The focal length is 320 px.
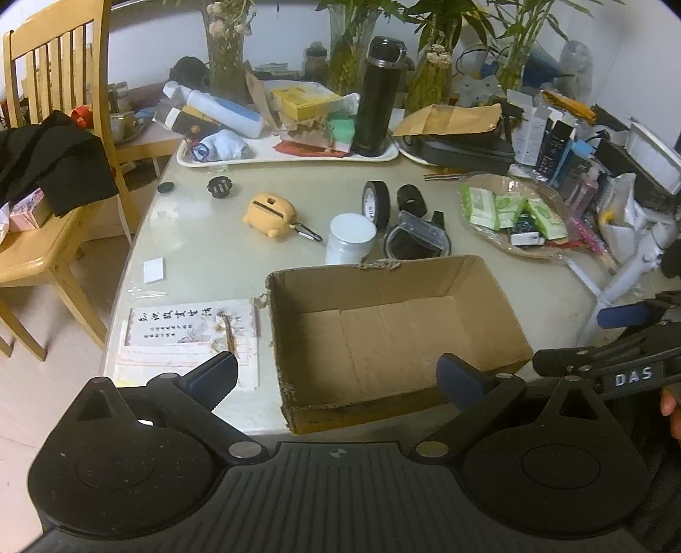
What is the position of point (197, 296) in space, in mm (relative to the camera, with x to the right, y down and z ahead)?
(-167, 14, 350)

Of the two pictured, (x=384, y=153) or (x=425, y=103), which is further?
(x=425, y=103)

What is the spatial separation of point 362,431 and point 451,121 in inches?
21.47

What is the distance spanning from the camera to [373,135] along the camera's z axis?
21.91 inches

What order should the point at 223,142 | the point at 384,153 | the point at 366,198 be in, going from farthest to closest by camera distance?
the point at 384,153 → the point at 223,142 → the point at 366,198

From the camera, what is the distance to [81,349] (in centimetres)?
66.4

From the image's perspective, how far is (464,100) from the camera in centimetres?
68.4

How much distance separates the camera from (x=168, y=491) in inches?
1.67

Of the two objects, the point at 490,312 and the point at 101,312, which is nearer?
the point at 490,312

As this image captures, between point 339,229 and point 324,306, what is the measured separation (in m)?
0.087

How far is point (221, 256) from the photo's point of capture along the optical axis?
39.3 centimetres

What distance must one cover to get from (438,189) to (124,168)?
97.3 cm

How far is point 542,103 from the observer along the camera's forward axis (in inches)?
26.49

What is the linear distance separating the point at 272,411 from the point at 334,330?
0.358 ft

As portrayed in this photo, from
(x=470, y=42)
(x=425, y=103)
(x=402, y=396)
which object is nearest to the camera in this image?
(x=402, y=396)

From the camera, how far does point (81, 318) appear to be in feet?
1.659

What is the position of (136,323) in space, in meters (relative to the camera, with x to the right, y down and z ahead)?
(-0.234, 0.045, 0.312)

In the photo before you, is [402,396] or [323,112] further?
[323,112]

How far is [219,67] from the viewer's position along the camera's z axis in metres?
0.513

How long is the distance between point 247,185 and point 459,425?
505 millimetres

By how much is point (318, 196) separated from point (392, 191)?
13.1 cm

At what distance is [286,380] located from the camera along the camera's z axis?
9.07 inches

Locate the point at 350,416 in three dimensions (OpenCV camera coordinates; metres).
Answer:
(0.010, 0.108, 0.242)
